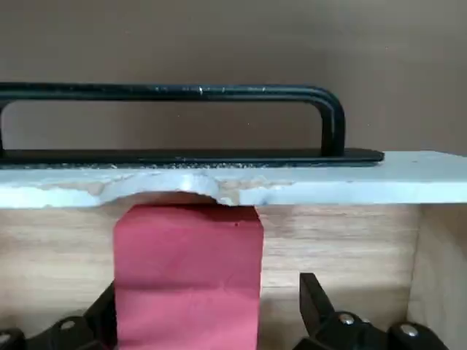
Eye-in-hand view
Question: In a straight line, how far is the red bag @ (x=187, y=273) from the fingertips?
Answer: 4.9 cm.

